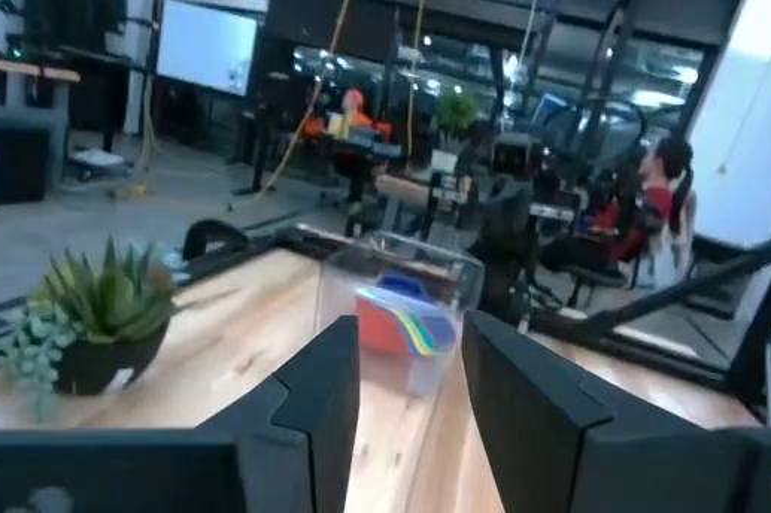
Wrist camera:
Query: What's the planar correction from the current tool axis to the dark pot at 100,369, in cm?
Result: left by 20.3 centimeters, then down by 14.5 centimeters
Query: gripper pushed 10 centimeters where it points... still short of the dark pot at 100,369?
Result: yes
